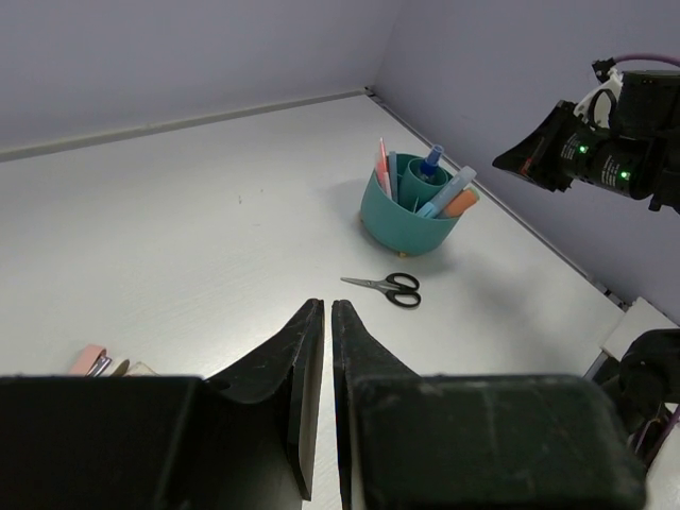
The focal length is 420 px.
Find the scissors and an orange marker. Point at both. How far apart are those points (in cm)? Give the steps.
Scissors: pixel (390, 287), depth: about 59.5 cm
Orange marker: pixel (469, 197), depth: about 58.3 cm
Gap across the image: about 16.8 cm
Depth gap = 59.5 - 58.3 = 1.2 cm
Total distance = sqrt(gap across the image^2 + depth gap^2) = sqrt(16.8^2 + 1.2^2) = 16.8 cm
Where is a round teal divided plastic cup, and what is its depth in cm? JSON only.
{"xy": [409, 234], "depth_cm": 59.4}
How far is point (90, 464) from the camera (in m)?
0.03
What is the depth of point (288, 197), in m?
0.66
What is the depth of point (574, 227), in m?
0.79
